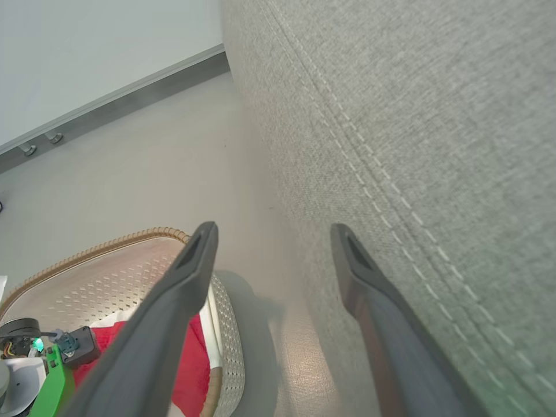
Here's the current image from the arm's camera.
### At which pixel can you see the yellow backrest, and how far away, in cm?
Can't see any yellow backrest

### If you stretched a string from the basket at (124, 273) straight to the spot at (277, 50), how long would it be?
Approximately 36 cm

